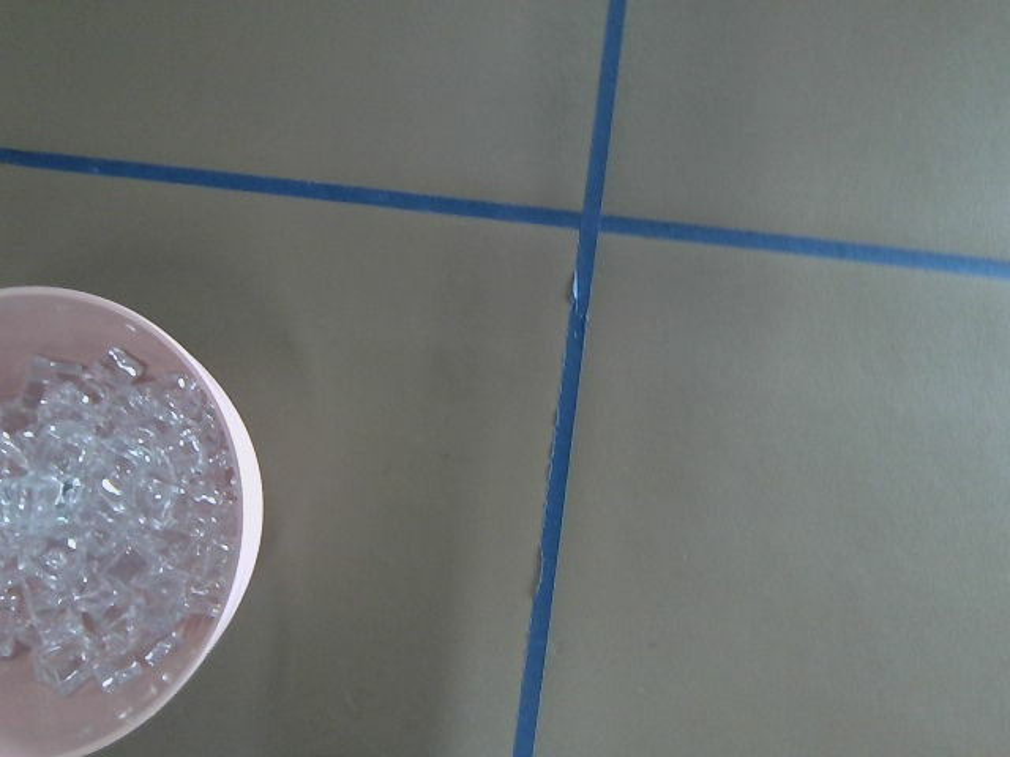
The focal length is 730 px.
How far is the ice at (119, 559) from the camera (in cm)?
35.3
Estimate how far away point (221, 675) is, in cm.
38.8
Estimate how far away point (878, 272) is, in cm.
39.7
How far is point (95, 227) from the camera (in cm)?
42.2
